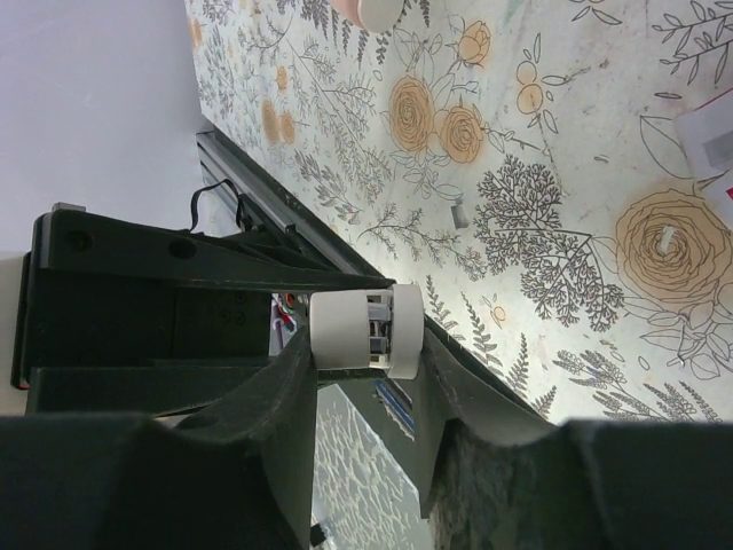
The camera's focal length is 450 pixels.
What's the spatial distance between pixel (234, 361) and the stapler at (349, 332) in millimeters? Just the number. 66
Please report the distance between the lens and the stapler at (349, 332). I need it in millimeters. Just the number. 127
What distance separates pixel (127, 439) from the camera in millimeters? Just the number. 38
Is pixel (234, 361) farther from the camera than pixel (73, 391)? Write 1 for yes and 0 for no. 1
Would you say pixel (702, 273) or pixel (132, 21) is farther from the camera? pixel (132, 21)
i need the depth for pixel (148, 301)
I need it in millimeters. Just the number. 162
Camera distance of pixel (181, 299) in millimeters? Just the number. 168
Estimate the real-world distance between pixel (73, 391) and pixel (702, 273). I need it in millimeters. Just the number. 208
